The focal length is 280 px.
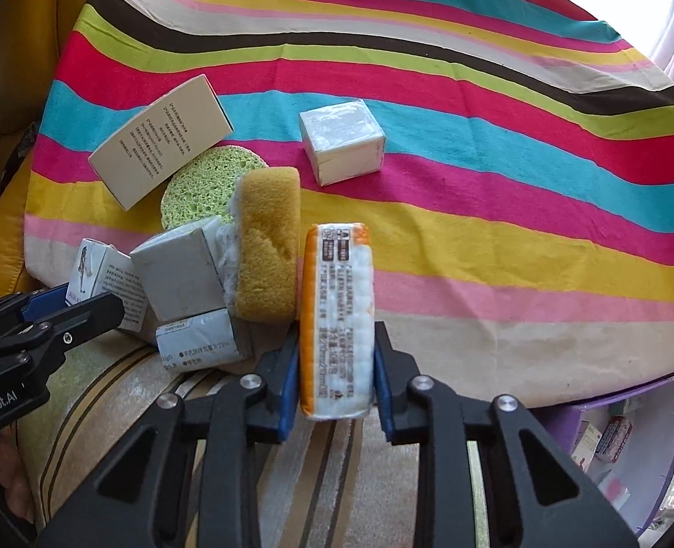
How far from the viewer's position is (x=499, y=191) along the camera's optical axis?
175mm

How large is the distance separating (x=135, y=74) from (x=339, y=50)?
26.3 cm

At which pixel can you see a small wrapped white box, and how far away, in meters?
[341,142], 0.146 meters

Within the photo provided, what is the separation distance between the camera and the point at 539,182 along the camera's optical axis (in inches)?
7.03

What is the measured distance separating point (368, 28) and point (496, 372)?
0.40 metres

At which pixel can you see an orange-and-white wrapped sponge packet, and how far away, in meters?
(339, 308), 0.098 meters

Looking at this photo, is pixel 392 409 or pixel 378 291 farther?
pixel 378 291

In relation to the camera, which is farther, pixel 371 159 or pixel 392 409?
pixel 371 159

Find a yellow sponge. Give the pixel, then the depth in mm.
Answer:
(270, 244), 105 mm

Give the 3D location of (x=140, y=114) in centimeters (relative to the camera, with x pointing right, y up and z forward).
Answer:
(-12.3, 9.6, 12.2)

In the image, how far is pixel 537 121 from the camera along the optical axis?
0.21 m

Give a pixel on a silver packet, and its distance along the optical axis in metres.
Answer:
[201, 341], 0.119 metres

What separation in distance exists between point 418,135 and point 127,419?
25.5 centimetres

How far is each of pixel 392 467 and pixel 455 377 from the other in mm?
64

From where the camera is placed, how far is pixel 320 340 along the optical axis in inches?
3.68

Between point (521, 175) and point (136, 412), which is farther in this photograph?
point (521, 175)

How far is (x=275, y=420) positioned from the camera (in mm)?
69

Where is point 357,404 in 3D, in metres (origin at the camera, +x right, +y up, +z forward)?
(0.007, -0.044, 0.087)

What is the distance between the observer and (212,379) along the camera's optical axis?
0.13m

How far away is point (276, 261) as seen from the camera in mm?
104

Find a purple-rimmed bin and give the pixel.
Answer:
(656, 452)

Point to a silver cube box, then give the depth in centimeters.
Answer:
(178, 271), 11.6 centimeters

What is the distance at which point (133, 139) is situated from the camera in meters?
0.13
